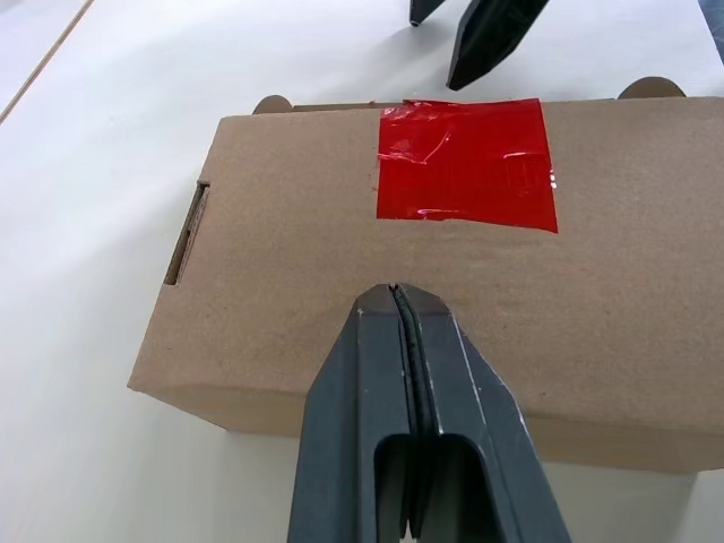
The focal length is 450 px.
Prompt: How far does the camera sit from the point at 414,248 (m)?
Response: 0.108 m.

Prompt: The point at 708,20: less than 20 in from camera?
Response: Yes.

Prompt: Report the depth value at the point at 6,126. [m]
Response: 0.269 m.

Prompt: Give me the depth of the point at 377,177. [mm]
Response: 120 mm.

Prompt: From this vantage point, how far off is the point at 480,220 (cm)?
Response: 10.9 cm.

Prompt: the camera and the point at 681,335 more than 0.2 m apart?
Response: No.

